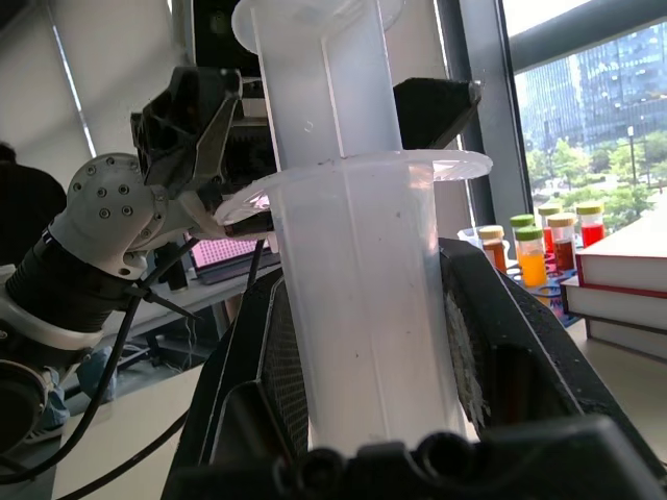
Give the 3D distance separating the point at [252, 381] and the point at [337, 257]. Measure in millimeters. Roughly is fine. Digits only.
28

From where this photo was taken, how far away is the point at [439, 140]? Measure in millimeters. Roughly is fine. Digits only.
136

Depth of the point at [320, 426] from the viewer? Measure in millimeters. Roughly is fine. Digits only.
87

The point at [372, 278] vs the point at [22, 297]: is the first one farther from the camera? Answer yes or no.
No

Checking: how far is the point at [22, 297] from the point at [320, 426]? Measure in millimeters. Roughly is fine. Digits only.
222

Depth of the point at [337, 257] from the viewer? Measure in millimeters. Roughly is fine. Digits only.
80

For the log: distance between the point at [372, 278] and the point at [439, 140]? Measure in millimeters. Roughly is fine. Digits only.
76

